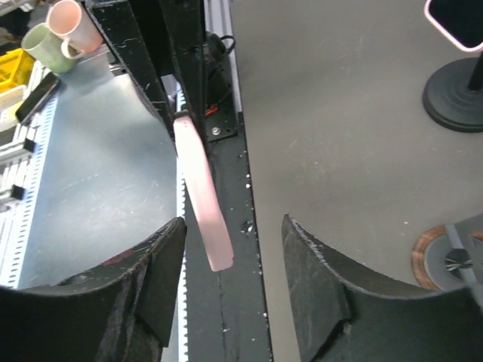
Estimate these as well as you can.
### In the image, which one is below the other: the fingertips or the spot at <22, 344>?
the spot at <22, 344>

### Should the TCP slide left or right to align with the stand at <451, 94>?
right

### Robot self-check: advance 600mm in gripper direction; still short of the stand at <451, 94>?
no

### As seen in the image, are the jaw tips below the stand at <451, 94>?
yes

